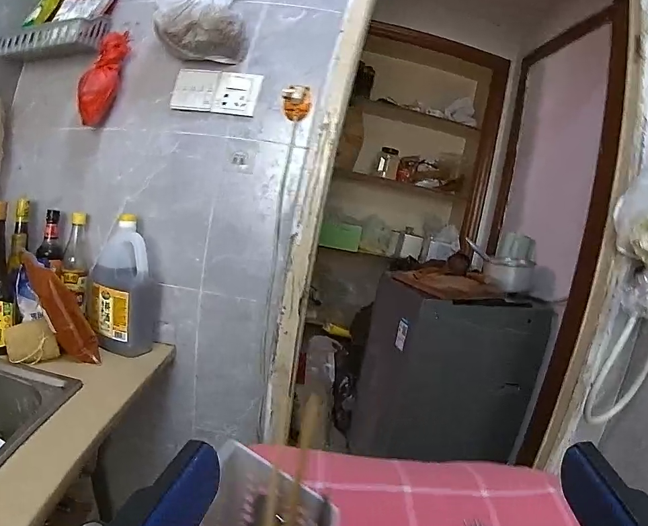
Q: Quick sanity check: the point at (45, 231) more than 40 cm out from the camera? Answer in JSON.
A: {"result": true}
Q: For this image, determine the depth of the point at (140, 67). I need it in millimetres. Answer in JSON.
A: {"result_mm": 729}
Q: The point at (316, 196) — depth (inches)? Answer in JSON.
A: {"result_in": 31.0}
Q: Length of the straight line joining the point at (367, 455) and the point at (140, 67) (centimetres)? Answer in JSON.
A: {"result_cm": 144.4}
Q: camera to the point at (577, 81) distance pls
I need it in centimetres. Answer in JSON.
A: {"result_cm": 129.6}
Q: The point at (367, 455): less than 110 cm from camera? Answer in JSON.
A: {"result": false}
